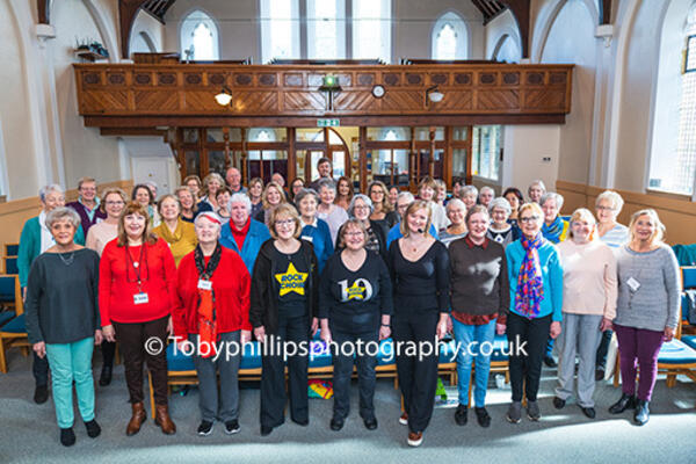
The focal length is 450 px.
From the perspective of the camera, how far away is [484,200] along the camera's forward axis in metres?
5.61

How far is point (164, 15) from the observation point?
1482 centimetres

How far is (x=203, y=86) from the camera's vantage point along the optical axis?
380 inches

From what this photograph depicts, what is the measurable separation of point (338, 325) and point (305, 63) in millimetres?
9183

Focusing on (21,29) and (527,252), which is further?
(21,29)

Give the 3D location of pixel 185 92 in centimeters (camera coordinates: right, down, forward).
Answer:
(-347, -298, 962)

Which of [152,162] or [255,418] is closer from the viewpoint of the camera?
[255,418]

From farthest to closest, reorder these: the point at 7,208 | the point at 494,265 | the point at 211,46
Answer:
the point at 211,46
the point at 7,208
the point at 494,265

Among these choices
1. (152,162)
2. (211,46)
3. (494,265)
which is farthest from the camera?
(211,46)

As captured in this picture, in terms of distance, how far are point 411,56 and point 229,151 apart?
771 centimetres

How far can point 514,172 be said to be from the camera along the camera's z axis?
10.9 m

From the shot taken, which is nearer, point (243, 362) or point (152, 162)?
point (243, 362)

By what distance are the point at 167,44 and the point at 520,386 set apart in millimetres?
15579

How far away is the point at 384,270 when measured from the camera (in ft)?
10.2

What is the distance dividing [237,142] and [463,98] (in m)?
5.54

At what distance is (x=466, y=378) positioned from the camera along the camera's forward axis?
133 inches

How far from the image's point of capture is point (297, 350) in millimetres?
3229

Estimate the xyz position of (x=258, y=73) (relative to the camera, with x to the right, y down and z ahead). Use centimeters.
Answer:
(-194, -342, 977)

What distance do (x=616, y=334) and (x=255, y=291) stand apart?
2815mm

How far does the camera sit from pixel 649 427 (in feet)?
11.0

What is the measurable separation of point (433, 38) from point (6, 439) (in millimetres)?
15516

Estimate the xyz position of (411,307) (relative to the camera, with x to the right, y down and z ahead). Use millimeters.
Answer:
(435, 522, 3105)

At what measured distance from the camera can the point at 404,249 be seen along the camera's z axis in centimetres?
315
